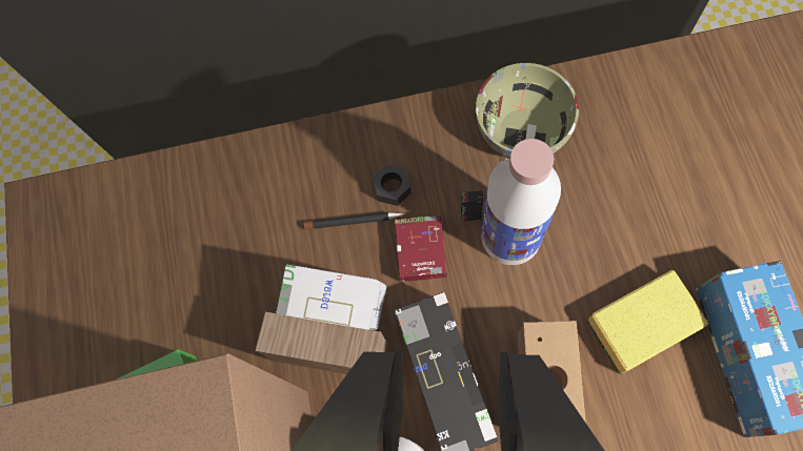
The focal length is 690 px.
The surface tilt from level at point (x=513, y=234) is 90 degrees.
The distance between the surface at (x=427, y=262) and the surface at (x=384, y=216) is 2.5 inches.
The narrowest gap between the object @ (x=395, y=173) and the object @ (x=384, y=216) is 0.3 inches.
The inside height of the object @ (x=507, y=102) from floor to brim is 1.7 inches.
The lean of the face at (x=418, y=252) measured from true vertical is 90 degrees.
